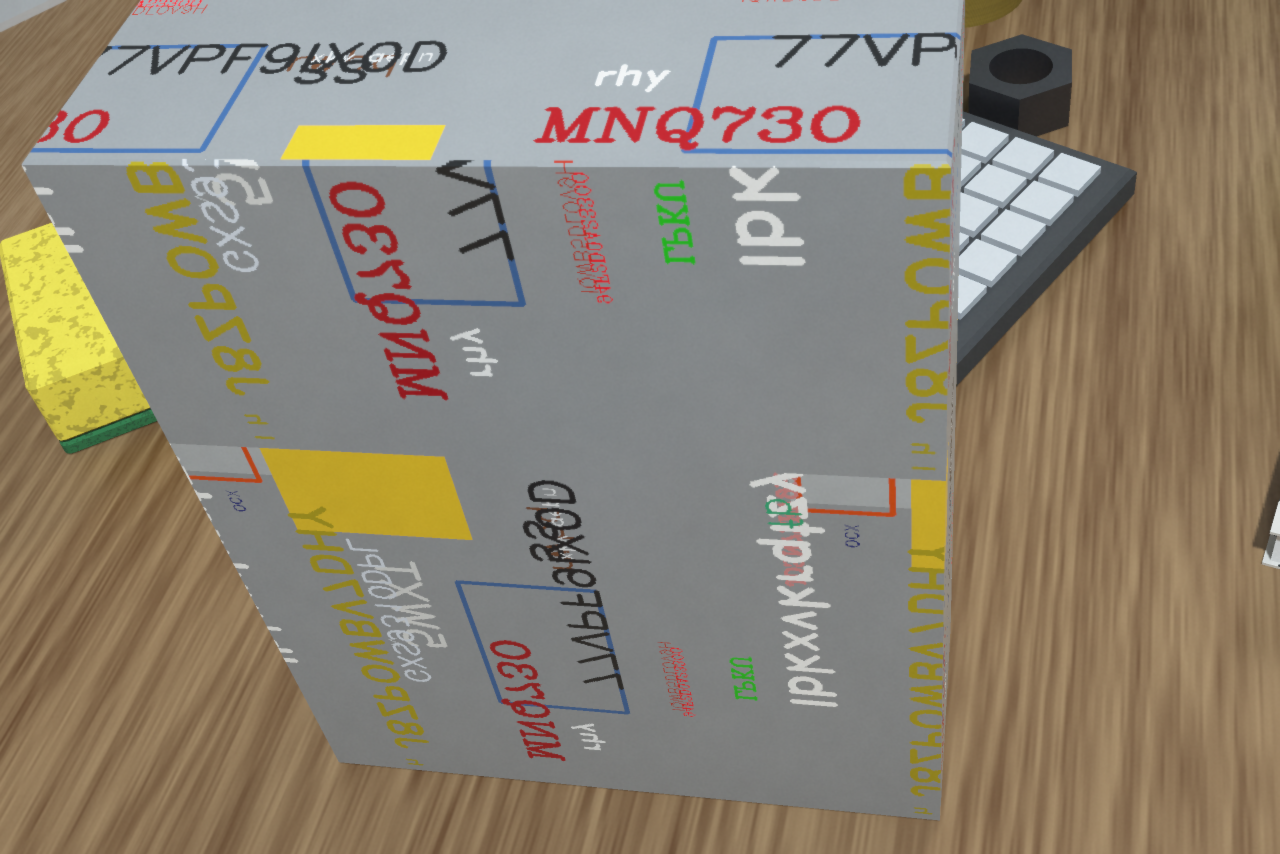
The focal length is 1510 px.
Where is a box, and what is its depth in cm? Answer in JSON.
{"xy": [557, 368], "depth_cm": 29.7}
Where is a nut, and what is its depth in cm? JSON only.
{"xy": [1022, 84], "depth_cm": 58.1}
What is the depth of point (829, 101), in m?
0.260
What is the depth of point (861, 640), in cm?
34.5
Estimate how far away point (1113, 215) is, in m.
0.549
